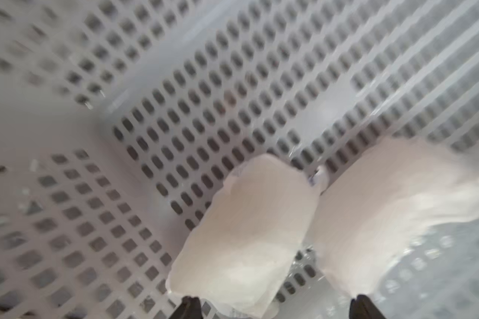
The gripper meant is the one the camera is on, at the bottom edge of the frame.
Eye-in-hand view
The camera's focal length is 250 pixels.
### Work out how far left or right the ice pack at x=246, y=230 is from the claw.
Left 0.7 inches.

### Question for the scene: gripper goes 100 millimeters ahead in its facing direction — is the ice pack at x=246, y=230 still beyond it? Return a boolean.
False

